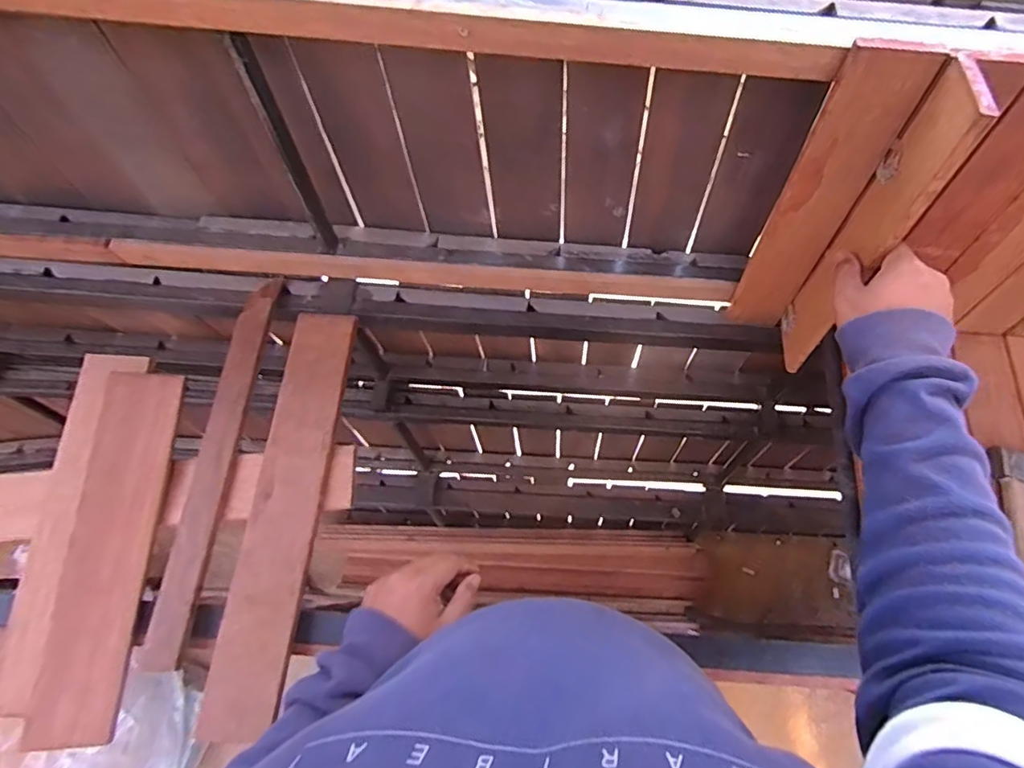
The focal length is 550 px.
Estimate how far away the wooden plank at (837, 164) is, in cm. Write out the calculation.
Opposite edges: (905, 43), (730, 319)
True span: about 31.3 cm
Span in the image = sqrt((905 - 730)^2 + (319 - 43)^2) = 327 px
Depth = focal length * true span / span in the image = 550 * 31.3 / 327 = 52.6 cm
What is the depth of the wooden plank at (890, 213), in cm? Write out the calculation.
Opposite edges: (984, 75), (783, 354)
True span: about 31.4 cm
Span in the image = sqrt((984 - 783)^2 + (354 - 75)^2) = 344 px
Depth = focal length * true span / span in the image = 550 * 31.4 / 344 = 50.2 cm
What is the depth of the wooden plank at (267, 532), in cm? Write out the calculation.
Opposite edges: (327, 314), (232, 742)
True span: about 43.0 cm
Span in the image = sqrt((327 - 232)^2 + (742 - 314)^2) = 438 px
Depth = focal length * true span / span in the image = 550 * 43.0 / 438 = 54.0 cm
